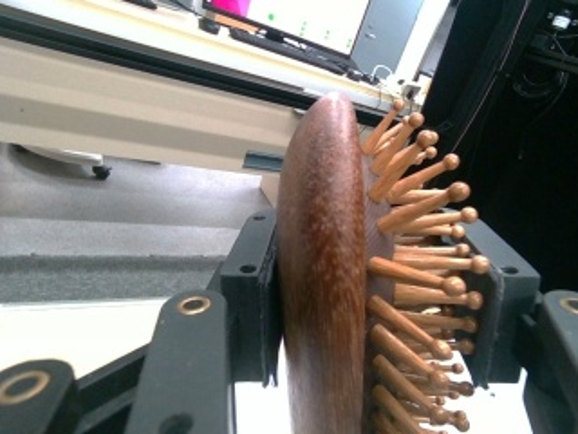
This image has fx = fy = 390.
Input: How far away from the viewer does the spot at (2,29) sit, in centimeters?
Output: 73.2 centimetres
Input: Which lies at a shorter distance from the camera: the spot at (546,170) or the spot at (251,286)?
Output: the spot at (251,286)
Input: the spot at (335,107) vs the spot at (501,170), which is further away
Output: the spot at (501,170)
Input: How far from the spot at (546,170) is the spot at (501,170), in centimeters?
Output: 15.9 centimetres
